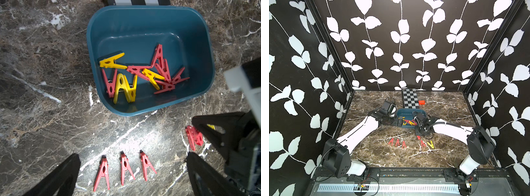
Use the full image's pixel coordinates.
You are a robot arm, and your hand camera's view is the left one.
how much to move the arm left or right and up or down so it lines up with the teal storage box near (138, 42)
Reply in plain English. Correction is 17mm right and 76mm up.
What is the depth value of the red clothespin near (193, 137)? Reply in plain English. 282mm.
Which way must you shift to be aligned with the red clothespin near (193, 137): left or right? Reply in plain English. I'd say right.
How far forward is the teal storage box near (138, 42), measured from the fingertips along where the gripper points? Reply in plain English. Close to 212mm.
